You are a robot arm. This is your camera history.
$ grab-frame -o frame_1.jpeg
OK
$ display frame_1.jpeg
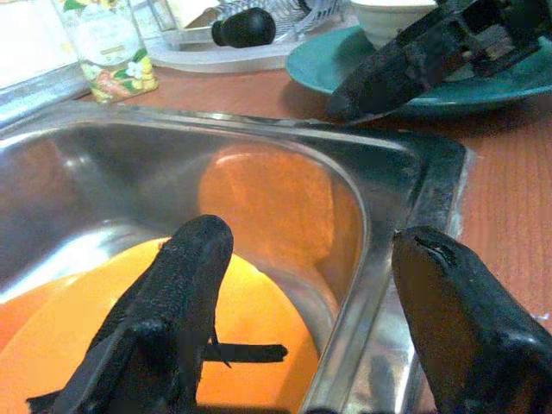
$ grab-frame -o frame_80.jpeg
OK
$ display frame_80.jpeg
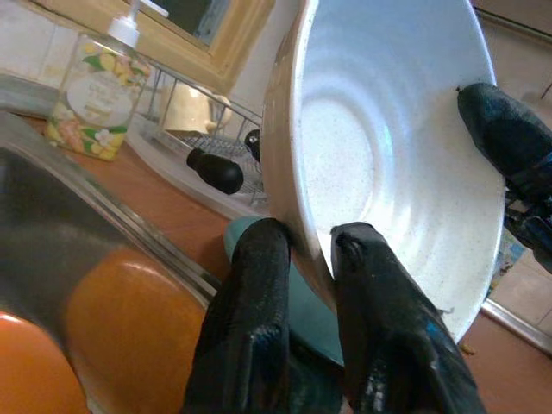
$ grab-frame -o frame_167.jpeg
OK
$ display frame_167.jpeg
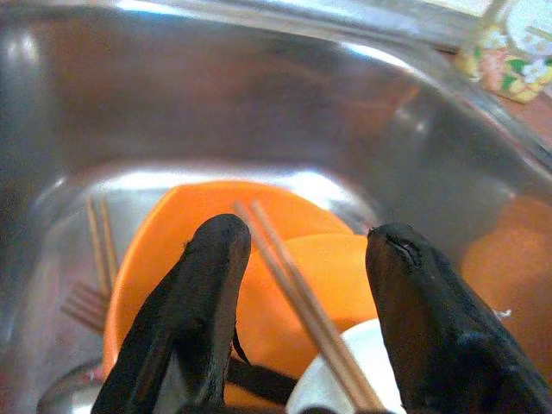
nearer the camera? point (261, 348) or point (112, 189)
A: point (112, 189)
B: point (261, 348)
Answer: B
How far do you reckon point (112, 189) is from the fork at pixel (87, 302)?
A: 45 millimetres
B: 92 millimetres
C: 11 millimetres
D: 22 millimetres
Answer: B
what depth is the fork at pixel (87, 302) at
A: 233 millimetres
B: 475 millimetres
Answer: A
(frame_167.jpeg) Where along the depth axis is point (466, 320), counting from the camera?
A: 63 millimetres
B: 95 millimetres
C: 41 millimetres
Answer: A
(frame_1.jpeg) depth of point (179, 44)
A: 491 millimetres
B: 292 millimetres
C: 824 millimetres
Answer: A
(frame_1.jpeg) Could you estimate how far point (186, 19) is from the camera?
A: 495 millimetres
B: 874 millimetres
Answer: A
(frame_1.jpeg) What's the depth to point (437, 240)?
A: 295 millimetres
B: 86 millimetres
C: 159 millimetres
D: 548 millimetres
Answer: B
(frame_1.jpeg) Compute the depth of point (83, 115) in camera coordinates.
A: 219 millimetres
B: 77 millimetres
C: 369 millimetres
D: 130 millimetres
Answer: C
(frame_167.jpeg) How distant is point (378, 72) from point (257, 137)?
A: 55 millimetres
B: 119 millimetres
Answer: B
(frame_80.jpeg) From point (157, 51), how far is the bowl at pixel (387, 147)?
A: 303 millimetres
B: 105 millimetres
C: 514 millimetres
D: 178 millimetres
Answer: C
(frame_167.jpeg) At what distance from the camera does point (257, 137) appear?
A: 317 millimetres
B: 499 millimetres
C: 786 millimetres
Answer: A
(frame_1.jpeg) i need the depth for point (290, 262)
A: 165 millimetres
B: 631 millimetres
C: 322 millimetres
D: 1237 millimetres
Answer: C
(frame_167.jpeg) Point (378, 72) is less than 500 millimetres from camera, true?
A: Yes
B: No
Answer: A
